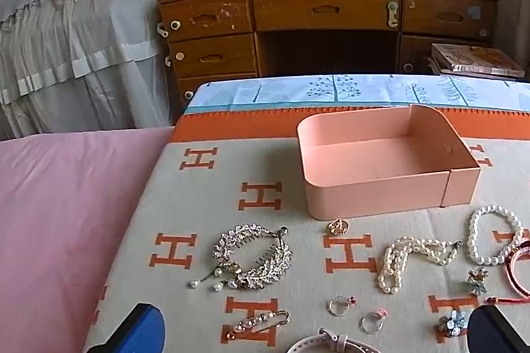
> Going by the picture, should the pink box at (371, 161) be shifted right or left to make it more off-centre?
right
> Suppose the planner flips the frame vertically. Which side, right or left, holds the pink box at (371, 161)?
right
